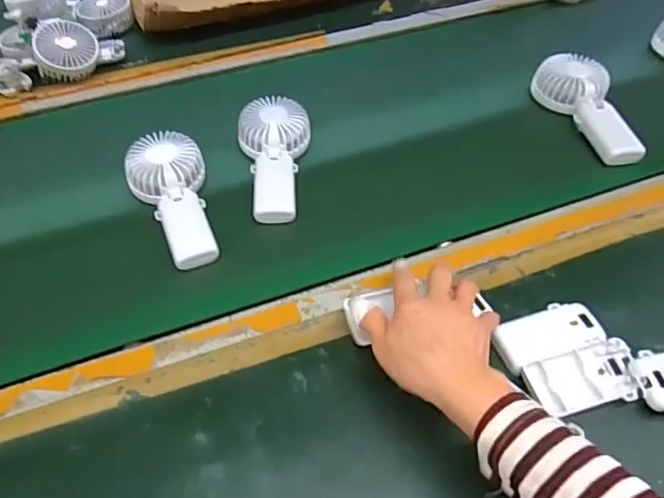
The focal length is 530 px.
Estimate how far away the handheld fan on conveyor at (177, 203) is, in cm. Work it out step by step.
Edge pixels: (156, 131), (191, 270)
Actual size: about 15.4 cm
Size in pixels = sqrt((191 - 156)^2 + (270 - 131)^2) = 143 px
Distance = focal length * actual size / size in pixels = 530 * 15.4 / 143 = 57.1 cm
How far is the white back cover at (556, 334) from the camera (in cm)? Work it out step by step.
Edge pixels: (498, 353), (593, 314)
Actual size: about 9.0 cm
Size in pixels = sqrt((593 - 498)^2 + (353 - 314)^2) = 103 px
Distance = focal length * actual size / size in pixels = 530 * 9.0 / 103 = 46.3 cm
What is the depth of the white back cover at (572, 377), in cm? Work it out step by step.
Edge pixels: (524, 384), (633, 358)
Actual size: about 9.1 cm
Size in pixels = sqrt((633 - 524)^2 + (384 - 358)^2) = 112 px
Distance = focal length * actual size / size in pixels = 530 * 9.1 / 112 = 43.1 cm
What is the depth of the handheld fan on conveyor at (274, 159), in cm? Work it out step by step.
Edge pixels: (274, 95), (274, 224)
Actual size: about 14.9 cm
Size in pixels = 224 - 95 = 129 px
Distance = focal length * actual size / size in pixels = 530 * 14.9 / 129 = 61.2 cm
